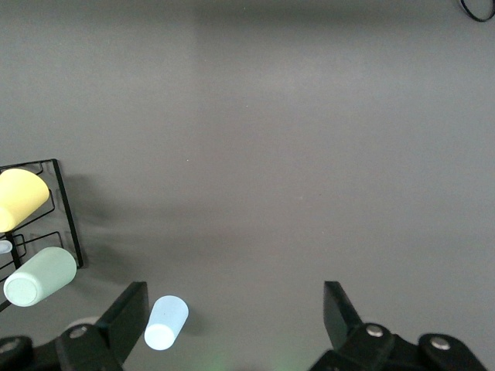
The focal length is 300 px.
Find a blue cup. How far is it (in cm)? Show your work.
Pixel: (166, 323)
Edges: (152, 347), (177, 297)
Span in pixels = √((177 − 152)² + (347 − 297)²) = 56 px
True span ≈ 10.4 cm
Distance = focal length × true span ÷ span in pixels = 300 × 10.4 ÷ 56 = 55.7 cm
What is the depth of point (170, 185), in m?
0.582
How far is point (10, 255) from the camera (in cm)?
61.4
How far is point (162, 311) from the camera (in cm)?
59.2
